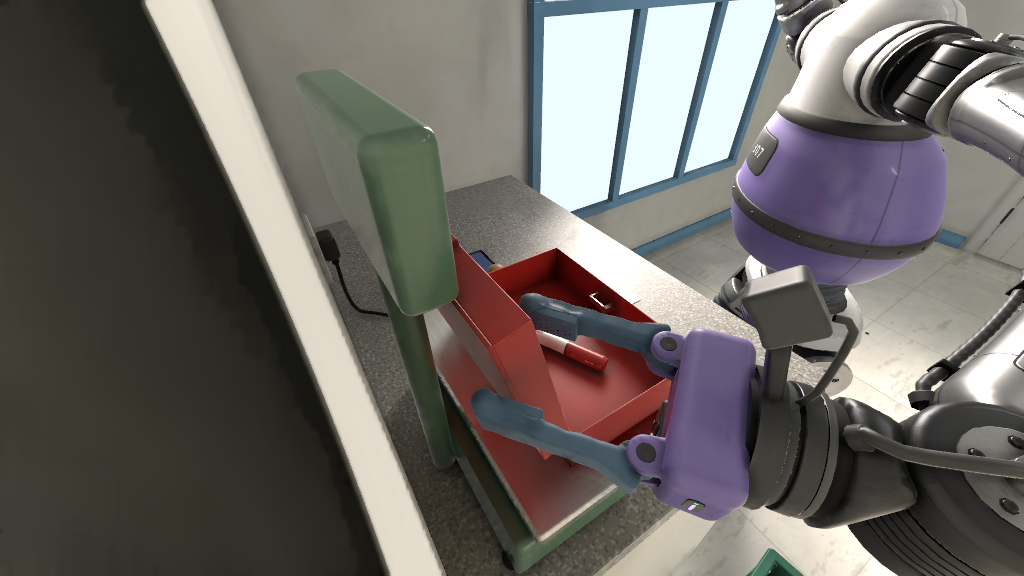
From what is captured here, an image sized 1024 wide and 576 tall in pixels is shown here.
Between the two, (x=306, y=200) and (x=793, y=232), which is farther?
(x=306, y=200)

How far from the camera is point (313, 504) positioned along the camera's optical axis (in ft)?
1.454

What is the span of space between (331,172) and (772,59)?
2.551m

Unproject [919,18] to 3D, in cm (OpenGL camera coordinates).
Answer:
(61.6, 40.7, -58.8)

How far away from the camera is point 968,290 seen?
2.024 metres

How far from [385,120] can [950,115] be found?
646 millimetres

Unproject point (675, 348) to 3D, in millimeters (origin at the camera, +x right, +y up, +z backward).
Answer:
(93, -34, -221)

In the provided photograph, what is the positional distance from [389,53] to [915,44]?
1.116 metres

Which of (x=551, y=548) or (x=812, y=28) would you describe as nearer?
(x=551, y=548)

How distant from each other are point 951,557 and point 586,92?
63.78 inches

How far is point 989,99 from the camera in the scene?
1.342 feet

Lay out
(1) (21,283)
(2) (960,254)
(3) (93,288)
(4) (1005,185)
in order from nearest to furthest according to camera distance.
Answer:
1. (1) (21,283)
2. (3) (93,288)
3. (4) (1005,185)
4. (2) (960,254)

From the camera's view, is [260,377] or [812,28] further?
[812,28]

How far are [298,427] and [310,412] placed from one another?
146 millimetres

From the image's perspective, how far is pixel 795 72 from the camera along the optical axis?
2.196 meters

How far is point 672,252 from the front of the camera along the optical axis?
2.363 meters

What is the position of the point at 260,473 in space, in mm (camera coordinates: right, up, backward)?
(-207, -153, -321)

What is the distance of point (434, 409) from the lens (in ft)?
1.285

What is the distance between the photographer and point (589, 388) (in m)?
0.433

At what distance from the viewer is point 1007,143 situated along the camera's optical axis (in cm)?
37.3

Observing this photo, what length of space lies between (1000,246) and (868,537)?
10.694 feet

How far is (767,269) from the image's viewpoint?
1.033 meters

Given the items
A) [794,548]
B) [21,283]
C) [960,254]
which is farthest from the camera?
[960,254]
